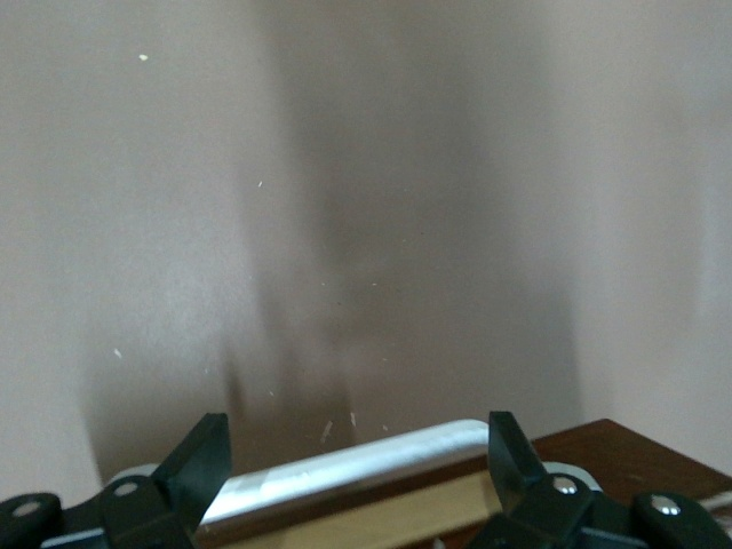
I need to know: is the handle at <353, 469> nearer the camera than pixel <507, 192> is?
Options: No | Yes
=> Yes
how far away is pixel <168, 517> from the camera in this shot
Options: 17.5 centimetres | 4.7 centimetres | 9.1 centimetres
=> 9.1 centimetres
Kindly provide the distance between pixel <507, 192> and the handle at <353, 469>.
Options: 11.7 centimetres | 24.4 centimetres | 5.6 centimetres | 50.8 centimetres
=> 24.4 centimetres
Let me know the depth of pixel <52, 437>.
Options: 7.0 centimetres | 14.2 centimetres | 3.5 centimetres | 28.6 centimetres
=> 28.6 centimetres
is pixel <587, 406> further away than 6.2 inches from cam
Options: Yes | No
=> Yes
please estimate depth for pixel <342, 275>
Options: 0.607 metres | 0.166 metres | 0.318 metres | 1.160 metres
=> 0.318 metres
